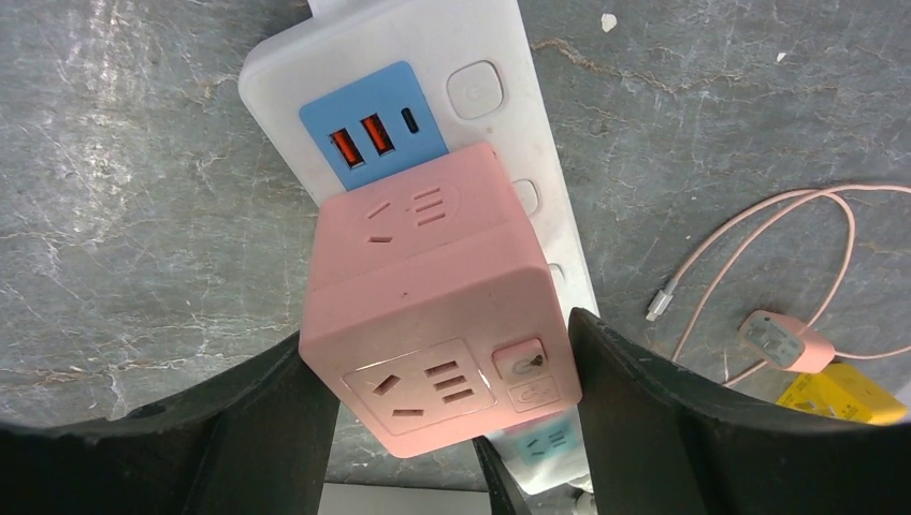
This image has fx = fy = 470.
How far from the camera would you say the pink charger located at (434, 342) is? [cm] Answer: 10.9 centimetres.
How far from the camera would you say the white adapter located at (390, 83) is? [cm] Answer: 13.4 centimetres.
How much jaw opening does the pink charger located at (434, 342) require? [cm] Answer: 5.8 centimetres.
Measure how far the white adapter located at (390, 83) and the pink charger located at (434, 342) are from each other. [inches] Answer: 3.0 inches.
